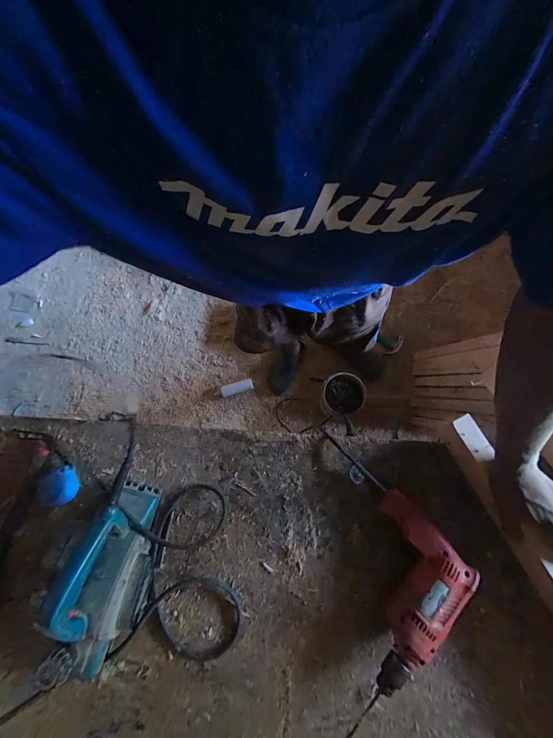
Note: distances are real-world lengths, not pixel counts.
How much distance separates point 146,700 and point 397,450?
0.563m

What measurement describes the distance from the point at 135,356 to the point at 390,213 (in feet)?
4.977

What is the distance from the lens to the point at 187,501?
0.532 metres

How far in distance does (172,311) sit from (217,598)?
1355 millimetres

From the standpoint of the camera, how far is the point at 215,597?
19.33 inches

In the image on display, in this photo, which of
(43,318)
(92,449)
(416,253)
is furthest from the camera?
(43,318)

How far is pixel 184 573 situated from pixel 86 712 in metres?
0.233

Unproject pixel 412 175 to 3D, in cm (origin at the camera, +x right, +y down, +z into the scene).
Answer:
(9.1, -13.0, 19.7)

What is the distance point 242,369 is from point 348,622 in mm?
1107

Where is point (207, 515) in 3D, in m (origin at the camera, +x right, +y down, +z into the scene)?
(-0.124, 0.263, 0.524)

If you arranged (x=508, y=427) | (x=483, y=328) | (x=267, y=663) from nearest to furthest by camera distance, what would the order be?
(x=508, y=427) < (x=267, y=663) < (x=483, y=328)

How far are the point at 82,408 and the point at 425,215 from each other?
163.6 cm

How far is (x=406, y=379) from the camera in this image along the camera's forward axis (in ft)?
4.574

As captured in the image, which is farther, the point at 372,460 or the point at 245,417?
the point at 245,417

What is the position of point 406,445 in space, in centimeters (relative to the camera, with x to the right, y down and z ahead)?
(23.6, 13.9, 53.3)

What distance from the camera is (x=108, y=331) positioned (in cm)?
156.6

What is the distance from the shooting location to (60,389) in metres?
1.487

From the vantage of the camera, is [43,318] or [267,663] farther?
[43,318]

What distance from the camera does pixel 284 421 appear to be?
136.1 cm

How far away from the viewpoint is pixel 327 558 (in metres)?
0.497

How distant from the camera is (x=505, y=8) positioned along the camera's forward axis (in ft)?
0.424

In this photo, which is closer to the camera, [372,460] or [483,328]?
[372,460]

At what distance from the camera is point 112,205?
228 millimetres
